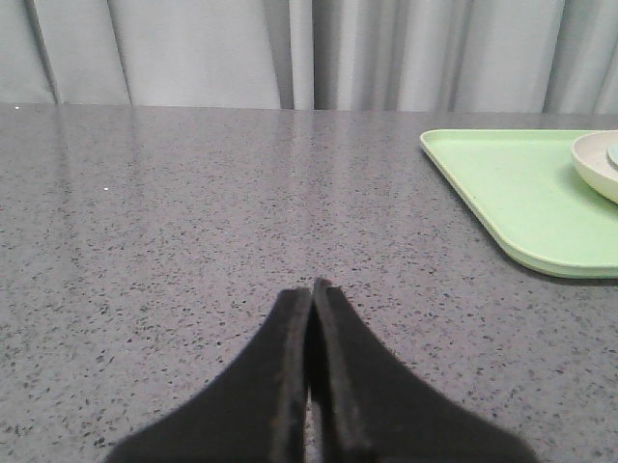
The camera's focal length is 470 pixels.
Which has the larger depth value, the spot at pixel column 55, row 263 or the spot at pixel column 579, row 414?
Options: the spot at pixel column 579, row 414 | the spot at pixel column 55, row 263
the spot at pixel column 55, row 263

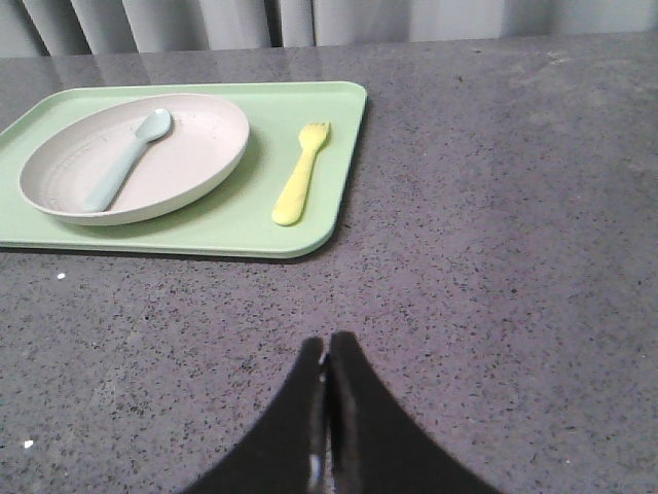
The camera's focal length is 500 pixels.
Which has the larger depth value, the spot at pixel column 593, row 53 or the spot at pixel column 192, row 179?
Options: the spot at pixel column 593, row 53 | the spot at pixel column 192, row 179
the spot at pixel column 593, row 53

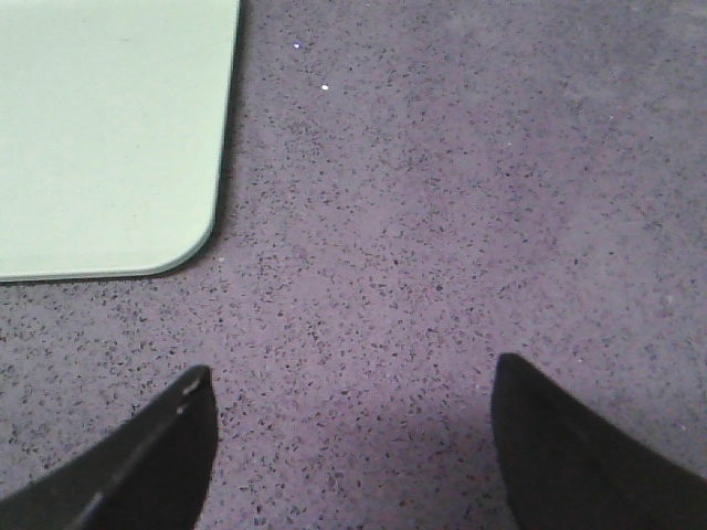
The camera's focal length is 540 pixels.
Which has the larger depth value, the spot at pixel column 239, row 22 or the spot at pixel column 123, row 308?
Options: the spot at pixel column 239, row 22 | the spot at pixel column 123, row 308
the spot at pixel column 239, row 22

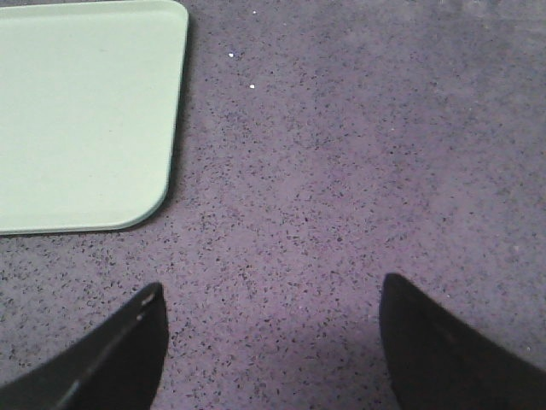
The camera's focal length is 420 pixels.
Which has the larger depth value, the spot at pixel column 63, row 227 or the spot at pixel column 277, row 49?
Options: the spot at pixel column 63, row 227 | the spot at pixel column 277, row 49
the spot at pixel column 277, row 49

